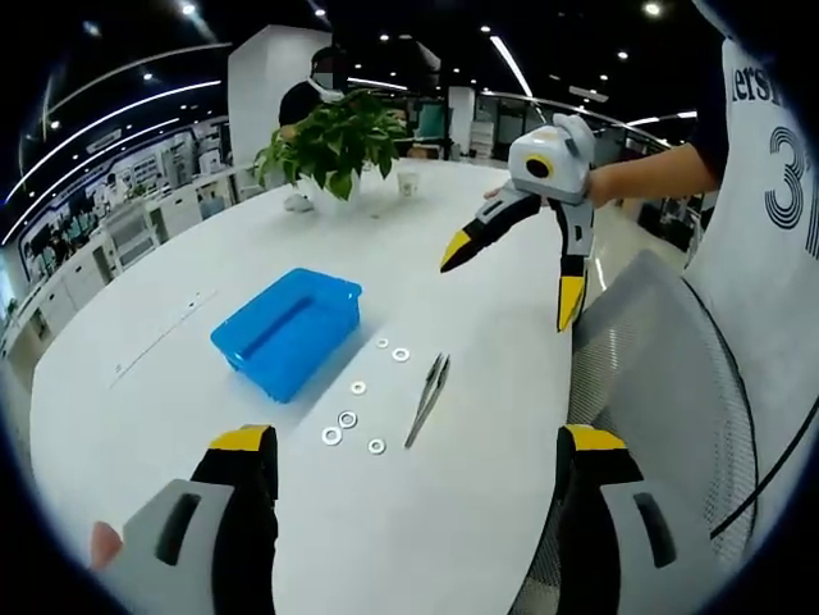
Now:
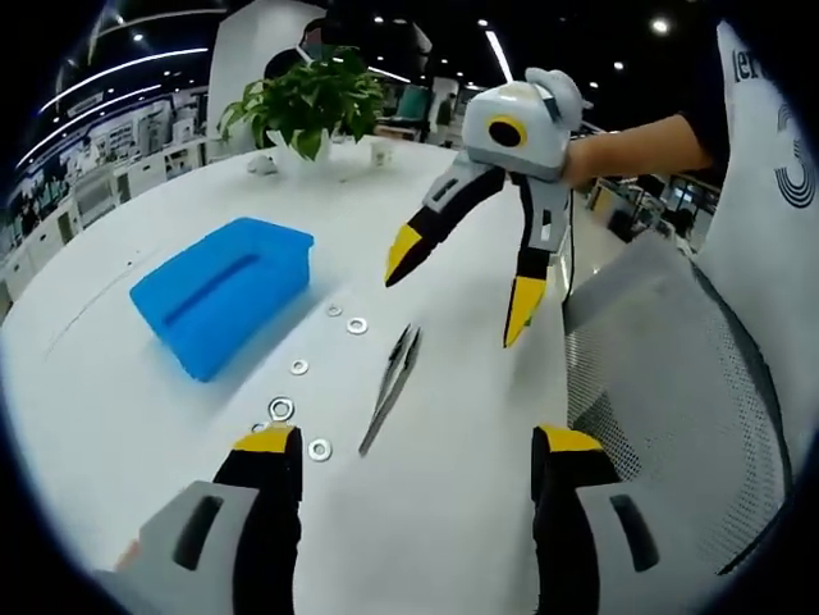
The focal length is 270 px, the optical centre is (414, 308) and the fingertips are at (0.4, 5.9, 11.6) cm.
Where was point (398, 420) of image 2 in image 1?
[435, 424]
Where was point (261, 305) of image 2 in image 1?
[325, 344]
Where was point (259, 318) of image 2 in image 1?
[322, 352]
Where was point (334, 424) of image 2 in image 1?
[386, 428]
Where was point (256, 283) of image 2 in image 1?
[317, 325]
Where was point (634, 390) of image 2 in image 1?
[635, 398]
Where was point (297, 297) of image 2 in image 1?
[351, 335]
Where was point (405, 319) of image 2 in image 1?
[437, 349]
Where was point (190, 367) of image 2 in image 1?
[271, 391]
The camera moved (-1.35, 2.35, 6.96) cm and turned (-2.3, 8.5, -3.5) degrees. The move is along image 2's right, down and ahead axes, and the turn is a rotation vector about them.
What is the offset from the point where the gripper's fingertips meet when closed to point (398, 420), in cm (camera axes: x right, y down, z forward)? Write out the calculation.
In image 1: (435, 424)
Lens distortion: too large to triangulate
Depth by eye ≈ 17.4 cm
Right of the camera ≈ -1.1 cm
Down from the camera ≈ 7.7 cm
Offset = (right, down, depth) - fingertips = (-1.1, 7.7, 17.4) - (0.4, 5.9, 11.6) = (-1.5, 1.8, 5.8) cm
Would the fingertips close on that exact spot? no
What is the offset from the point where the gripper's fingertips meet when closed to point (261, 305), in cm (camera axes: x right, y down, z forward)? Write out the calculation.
In image 1: (325, 344)
Lens distortion: too large to triangulate
Depth by eye ≈ 20.4 cm
Right of the camera ≈ -13.0 cm
Down from the camera ≈ -0.2 cm
Offset = (right, down, depth) - fingertips = (-13.0, -0.2, 20.4) - (0.4, 5.9, 11.6) = (-13.4, -6.1, 8.8) cm
Would the fingertips close on that exact spot? no
